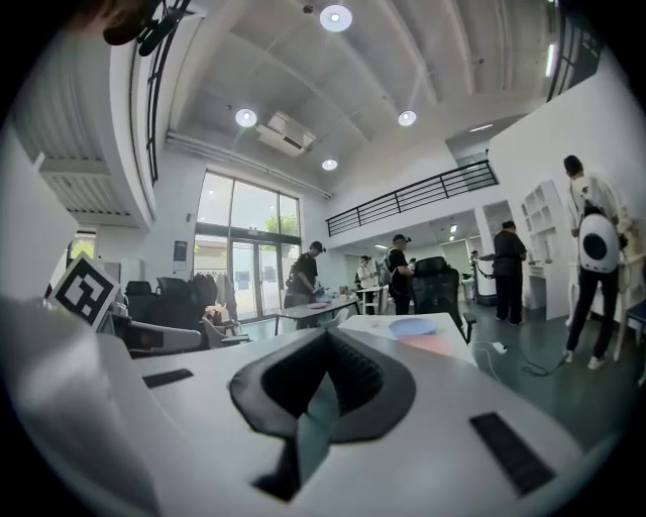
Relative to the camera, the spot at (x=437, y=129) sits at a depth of 3.37 metres.
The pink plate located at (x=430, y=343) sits 0.48 metres from the camera.
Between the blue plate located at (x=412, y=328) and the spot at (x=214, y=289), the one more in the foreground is the blue plate located at (x=412, y=328).
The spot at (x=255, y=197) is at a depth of 4.60 metres.
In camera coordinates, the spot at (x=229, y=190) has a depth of 3.93 metres.
